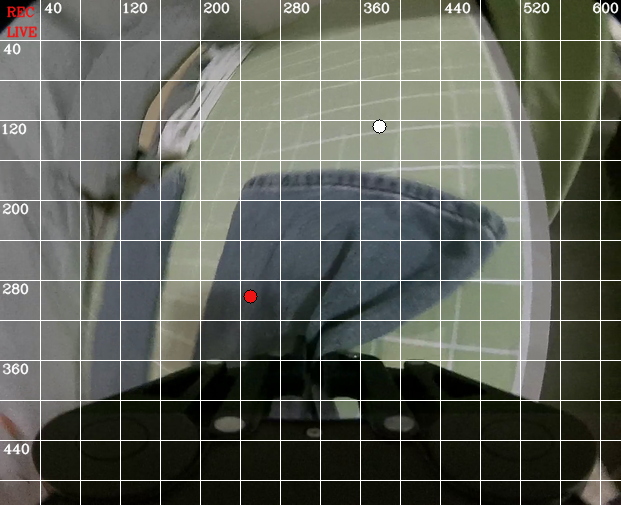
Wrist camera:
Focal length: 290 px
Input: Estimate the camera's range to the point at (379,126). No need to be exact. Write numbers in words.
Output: twenty-one centimetres
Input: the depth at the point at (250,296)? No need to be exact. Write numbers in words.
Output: twenty-one centimetres
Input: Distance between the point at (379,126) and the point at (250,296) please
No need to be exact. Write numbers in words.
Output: seventeen centimetres
